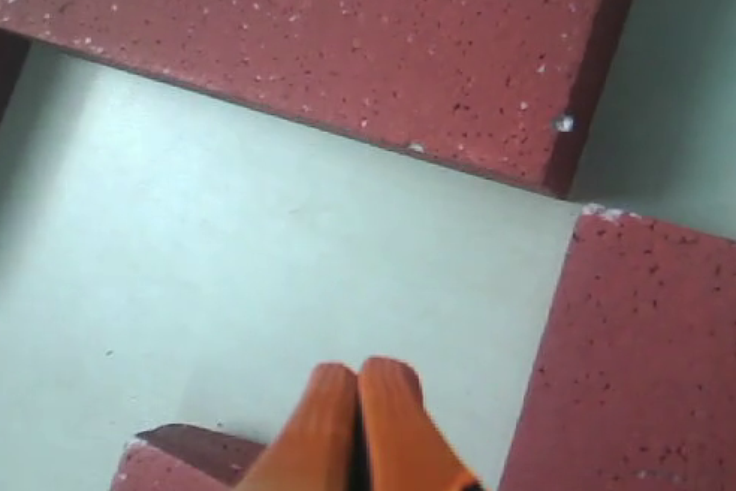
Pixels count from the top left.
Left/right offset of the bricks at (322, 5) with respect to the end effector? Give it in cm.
1.1cm to the left
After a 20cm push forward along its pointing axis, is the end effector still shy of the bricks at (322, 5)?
No
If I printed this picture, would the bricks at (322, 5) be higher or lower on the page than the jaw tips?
Higher
